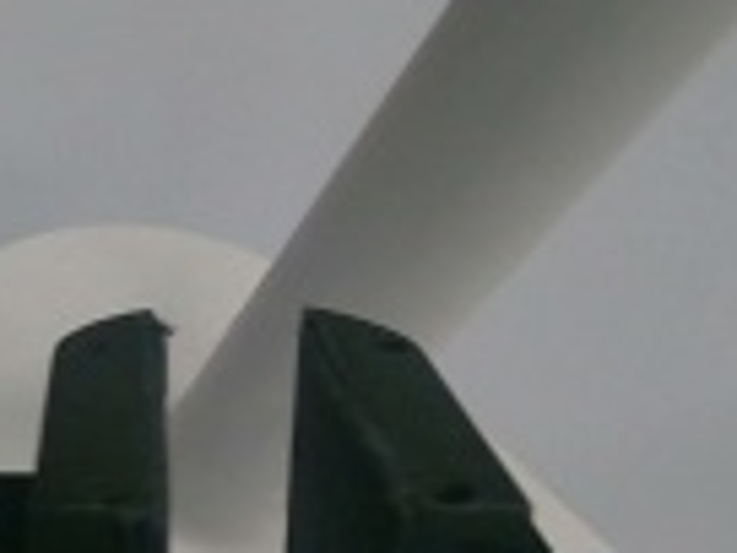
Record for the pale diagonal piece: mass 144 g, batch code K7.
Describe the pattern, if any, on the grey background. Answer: Plain, with no clear pattern
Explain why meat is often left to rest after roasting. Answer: Resting helps the meat hold on to its juices when it is cut.
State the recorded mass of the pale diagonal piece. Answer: 144 g
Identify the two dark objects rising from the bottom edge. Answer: They look like the fingers of a gripper.
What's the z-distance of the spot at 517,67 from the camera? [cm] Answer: 11.1 cm.
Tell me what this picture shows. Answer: Two dark gripper fingers are in front of a pale, smooth bar running diagonally and a rounded whitish shape, against a plain grey background.
